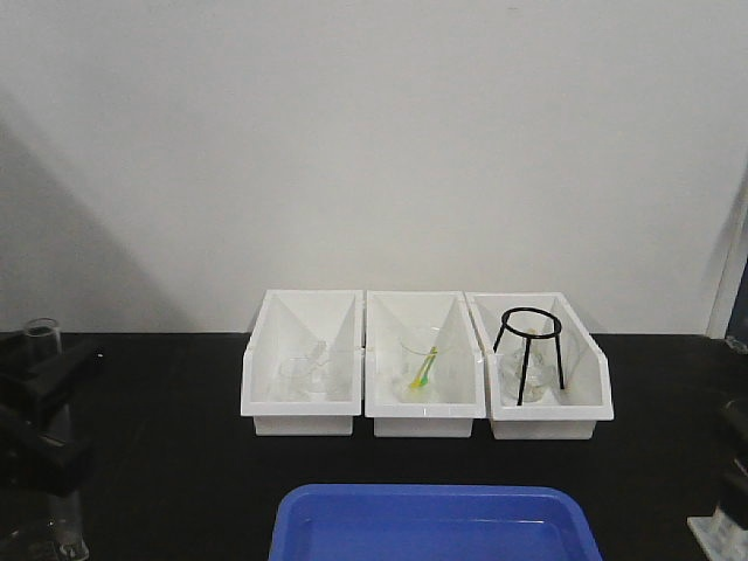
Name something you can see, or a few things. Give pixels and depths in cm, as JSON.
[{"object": "glass beaker in middle bin", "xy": [421, 350], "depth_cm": 92.7}, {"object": "green plastic spatula", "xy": [423, 378], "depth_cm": 83.7}, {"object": "black metal tripod stand", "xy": [505, 318], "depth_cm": 90.6}, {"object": "glassware in left bin", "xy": [302, 378], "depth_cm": 86.3}, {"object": "glass alcohol burner", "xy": [538, 385], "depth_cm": 85.7}]
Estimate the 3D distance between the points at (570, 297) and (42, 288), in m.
0.905
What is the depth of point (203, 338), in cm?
101.1
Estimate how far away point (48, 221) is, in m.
0.935
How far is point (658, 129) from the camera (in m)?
0.875
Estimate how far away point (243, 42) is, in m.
0.826
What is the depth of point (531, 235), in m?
0.939
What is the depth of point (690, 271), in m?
0.968
